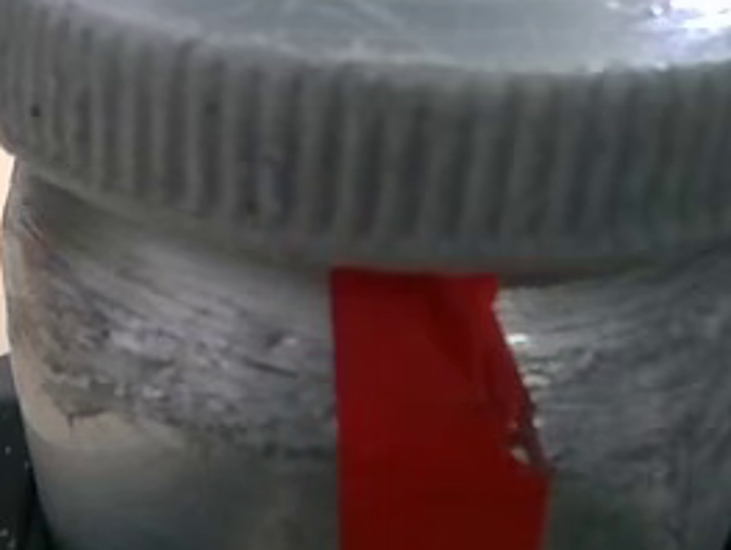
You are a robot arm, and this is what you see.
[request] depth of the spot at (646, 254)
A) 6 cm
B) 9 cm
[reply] A) 6 cm
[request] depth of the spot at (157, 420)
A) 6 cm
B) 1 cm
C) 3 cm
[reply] A) 6 cm
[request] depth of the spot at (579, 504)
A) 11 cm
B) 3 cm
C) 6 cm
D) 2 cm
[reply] C) 6 cm
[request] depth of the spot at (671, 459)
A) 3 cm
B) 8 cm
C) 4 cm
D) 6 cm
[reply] D) 6 cm
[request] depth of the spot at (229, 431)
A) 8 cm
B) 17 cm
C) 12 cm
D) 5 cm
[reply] D) 5 cm
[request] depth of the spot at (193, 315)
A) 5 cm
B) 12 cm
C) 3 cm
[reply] A) 5 cm
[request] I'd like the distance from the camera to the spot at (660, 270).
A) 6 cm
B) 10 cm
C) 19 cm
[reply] A) 6 cm
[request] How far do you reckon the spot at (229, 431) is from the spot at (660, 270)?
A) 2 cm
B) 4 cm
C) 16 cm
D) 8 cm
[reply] A) 2 cm
